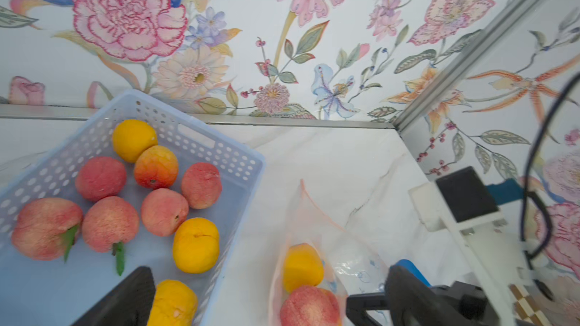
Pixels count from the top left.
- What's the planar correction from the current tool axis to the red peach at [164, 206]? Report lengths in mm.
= left 141 and down 128
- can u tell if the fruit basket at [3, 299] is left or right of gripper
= left
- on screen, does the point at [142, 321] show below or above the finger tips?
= below
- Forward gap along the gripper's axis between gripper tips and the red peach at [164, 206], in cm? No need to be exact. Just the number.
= 19
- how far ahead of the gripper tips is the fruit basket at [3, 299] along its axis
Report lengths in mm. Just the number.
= 101
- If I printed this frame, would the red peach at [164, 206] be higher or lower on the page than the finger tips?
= higher
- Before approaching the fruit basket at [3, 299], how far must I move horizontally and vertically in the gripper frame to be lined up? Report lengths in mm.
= left 291 and down 173
